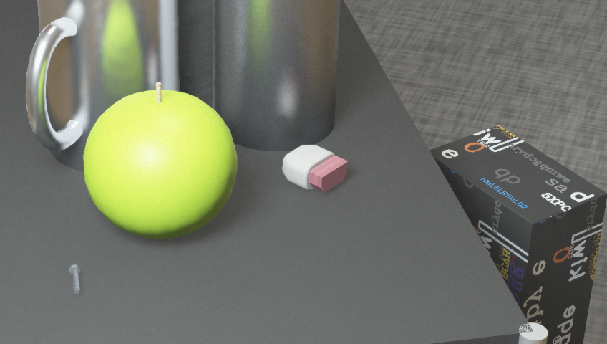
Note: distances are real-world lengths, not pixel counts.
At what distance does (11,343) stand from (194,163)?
4.77 inches

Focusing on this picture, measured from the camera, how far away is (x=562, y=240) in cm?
85.9

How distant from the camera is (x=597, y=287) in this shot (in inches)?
42.21

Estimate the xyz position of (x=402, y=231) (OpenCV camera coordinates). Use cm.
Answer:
(5.1, 3.1, 75.2)

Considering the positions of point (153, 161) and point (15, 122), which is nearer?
point (153, 161)

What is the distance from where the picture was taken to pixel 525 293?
861 millimetres

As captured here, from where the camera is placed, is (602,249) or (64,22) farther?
(602,249)

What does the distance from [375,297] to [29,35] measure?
0.344 metres

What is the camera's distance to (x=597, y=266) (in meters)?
1.094

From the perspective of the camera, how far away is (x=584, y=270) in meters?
0.888

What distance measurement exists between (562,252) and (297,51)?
0.687ft

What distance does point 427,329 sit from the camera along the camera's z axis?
68.2cm

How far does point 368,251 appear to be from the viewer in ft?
2.411

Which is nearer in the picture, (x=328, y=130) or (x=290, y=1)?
(x=290, y=1)

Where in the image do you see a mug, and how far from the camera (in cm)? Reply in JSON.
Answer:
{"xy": [96, 65], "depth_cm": 75.5}

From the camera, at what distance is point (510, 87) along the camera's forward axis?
4.380 feet

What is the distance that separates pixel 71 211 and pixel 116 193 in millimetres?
65

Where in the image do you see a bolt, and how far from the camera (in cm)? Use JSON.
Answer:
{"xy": [75, 277], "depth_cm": 70.2}

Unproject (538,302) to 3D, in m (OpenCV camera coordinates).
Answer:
(0.142, 0.078, 0.874)
